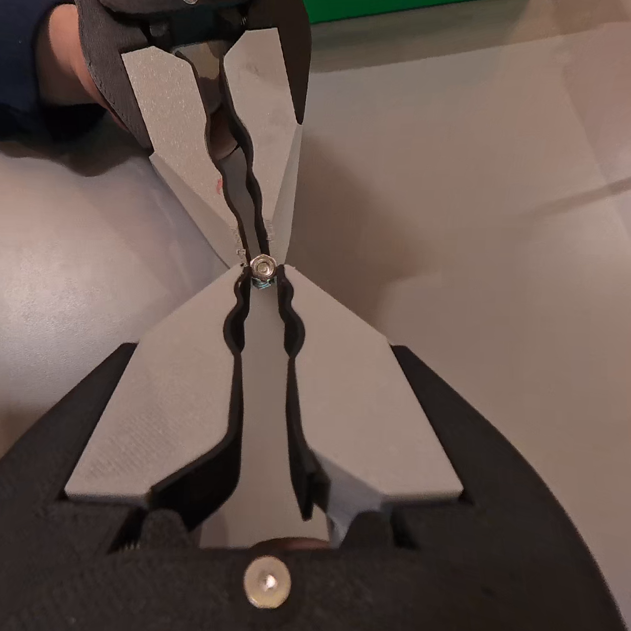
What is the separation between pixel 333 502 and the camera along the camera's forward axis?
7.2 cm

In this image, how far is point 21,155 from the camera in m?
0.256

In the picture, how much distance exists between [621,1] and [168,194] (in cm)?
43.4

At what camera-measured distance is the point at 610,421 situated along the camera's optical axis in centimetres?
27.6

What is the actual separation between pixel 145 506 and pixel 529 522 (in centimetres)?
5.8

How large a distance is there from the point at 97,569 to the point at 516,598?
0.176 feet

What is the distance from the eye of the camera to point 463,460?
74mm

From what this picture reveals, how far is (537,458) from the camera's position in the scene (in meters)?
0.261

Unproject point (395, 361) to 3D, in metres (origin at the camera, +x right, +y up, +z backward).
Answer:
(0.017, -0.010, -0.094)

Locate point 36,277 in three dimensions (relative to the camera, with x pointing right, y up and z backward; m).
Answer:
(-0.183, 0.025, -0.236)

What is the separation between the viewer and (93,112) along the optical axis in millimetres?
268

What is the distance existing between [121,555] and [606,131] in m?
0.422

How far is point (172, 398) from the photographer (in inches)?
3.06

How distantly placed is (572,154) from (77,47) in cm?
34.9

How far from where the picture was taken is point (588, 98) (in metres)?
0.350

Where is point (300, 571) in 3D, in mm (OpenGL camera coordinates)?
(-3, -32, -52)

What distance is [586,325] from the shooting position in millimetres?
292
